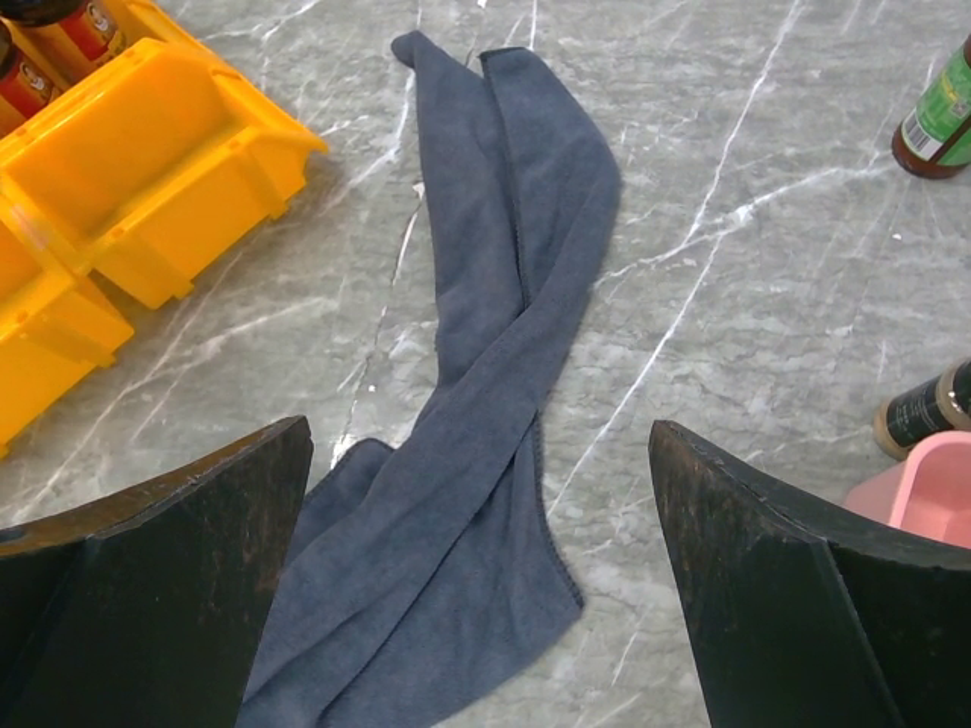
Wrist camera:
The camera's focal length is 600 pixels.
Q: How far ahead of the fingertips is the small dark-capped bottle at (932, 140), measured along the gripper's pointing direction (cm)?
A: 28.1
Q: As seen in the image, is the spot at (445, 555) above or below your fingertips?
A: below
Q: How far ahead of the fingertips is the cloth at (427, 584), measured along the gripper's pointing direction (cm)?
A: 3.7
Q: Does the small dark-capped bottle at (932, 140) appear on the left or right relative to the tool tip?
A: right
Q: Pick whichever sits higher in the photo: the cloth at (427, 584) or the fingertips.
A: the fingertips
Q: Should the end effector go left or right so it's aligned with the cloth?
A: left
